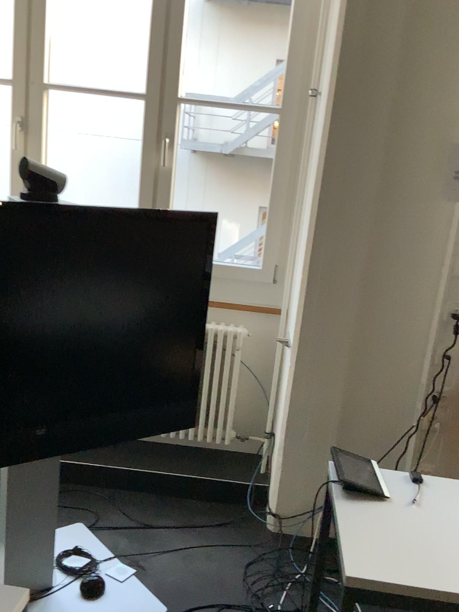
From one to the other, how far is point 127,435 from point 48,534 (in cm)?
44

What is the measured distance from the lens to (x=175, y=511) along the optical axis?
306 centimetres

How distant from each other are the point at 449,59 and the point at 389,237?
68 cm

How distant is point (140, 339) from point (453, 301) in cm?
126

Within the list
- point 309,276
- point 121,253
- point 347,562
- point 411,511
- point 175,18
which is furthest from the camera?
point 175,18

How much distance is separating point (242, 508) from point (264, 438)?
1.41 ft

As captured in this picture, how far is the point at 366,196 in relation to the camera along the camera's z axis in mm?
2664

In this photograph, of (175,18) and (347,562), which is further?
(175,18)

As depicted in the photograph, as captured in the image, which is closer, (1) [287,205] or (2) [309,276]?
(2) [309,276]

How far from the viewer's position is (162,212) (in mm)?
2383

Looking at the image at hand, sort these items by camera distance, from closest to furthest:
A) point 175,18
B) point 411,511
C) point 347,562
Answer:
1. point 347,562
2. point 411,511
3. point 175,18

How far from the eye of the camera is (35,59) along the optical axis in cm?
314

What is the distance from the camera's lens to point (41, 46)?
315 cm

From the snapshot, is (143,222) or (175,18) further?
(175,18)

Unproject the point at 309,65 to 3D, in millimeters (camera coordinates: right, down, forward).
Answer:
(344, -1031, 2965)

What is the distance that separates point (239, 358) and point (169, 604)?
126 centimetres

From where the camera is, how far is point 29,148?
10.6ft

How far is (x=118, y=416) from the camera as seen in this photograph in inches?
93.8

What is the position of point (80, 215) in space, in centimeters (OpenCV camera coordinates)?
(-47, -28, 212)

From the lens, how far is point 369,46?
2.56m

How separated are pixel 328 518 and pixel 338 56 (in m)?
1.70

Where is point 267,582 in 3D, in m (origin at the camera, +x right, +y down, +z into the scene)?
(0.15, 1.09, 2.62)

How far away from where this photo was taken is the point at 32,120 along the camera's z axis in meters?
3.19
